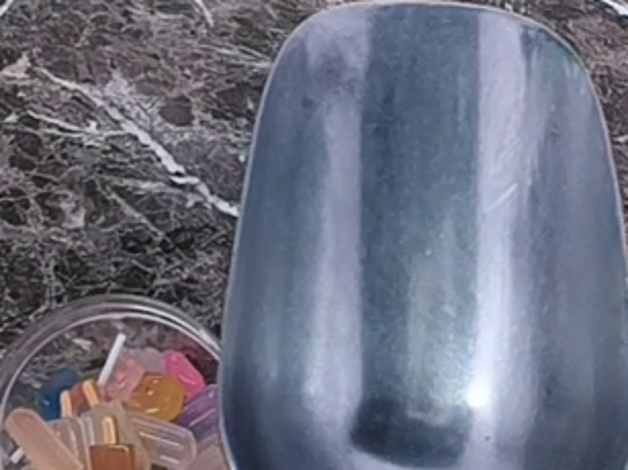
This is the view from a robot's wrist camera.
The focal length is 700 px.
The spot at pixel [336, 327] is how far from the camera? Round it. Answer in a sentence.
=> From the viewpoint of this photo, the spot at pixel [336, 327] is 10 cm away.
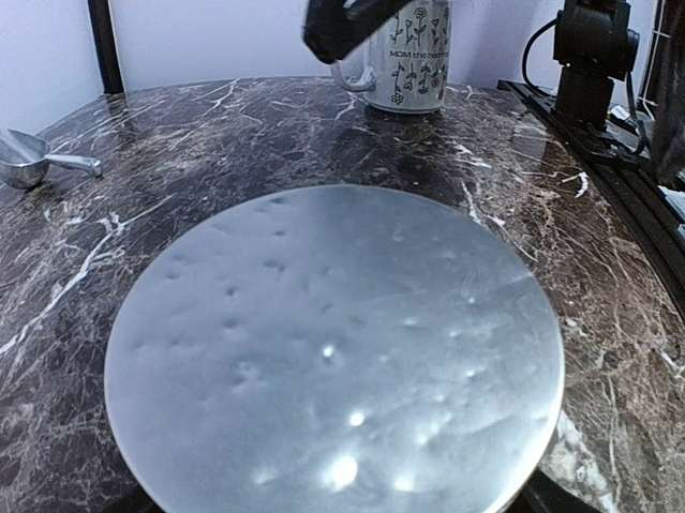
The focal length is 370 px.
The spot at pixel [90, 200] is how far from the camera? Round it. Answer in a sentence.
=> From the viewpoint of this photo, the spot at pixel [90, 200] is 23 cm away.
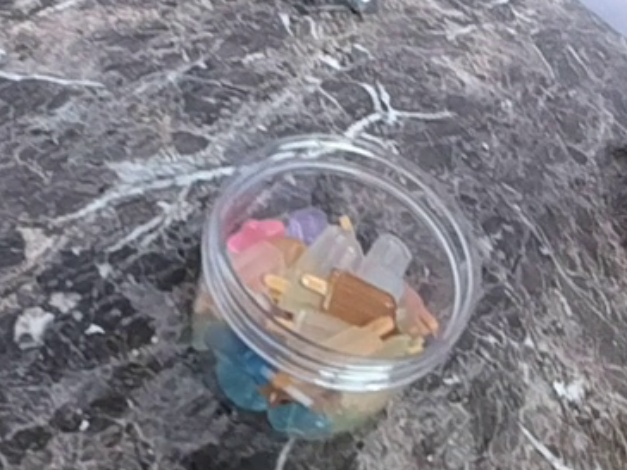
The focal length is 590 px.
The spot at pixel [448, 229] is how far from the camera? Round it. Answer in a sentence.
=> From the viewpoint of this photo, the spot at pixel [448, 229] is 19 cm away.
